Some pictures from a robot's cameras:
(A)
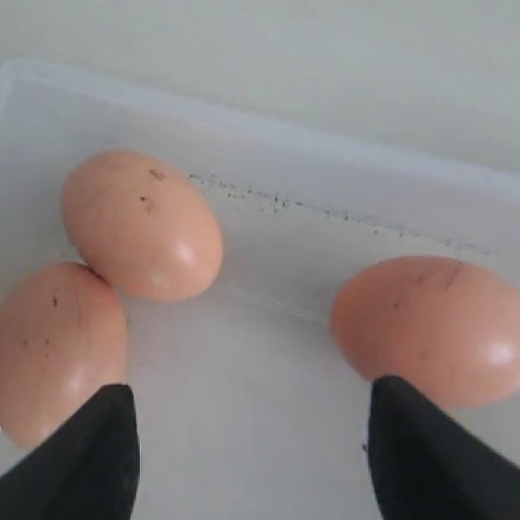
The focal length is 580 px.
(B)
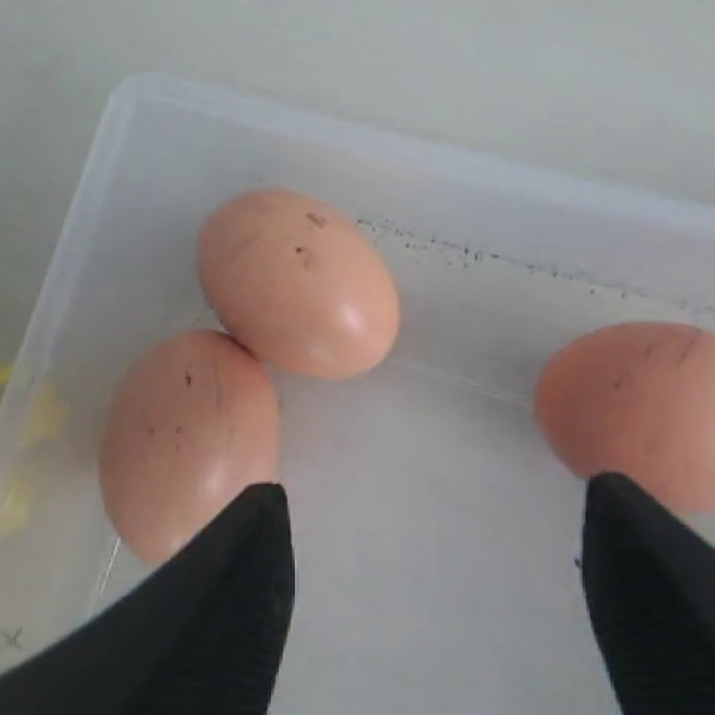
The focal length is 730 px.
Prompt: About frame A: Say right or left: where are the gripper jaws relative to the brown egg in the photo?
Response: left

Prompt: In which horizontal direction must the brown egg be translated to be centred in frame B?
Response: left

